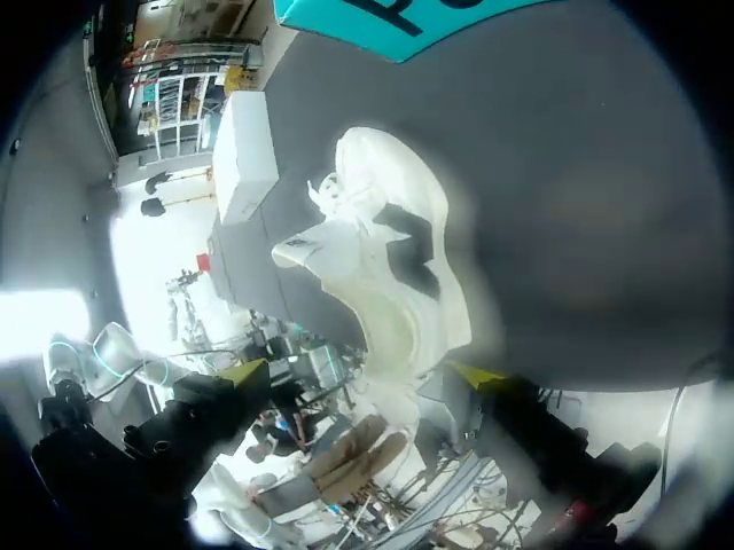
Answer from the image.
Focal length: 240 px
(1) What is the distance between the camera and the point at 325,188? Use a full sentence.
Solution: Judging by eye, the point at 325,188 is 26.2 centimeters from the camera.
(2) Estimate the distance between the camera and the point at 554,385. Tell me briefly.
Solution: The scene depth at the point at 554,385 is 17.4 centimeters.
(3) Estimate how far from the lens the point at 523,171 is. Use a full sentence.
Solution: From the viewpoint of this photo, the point at 523,171 is 16.1 centimeters away.
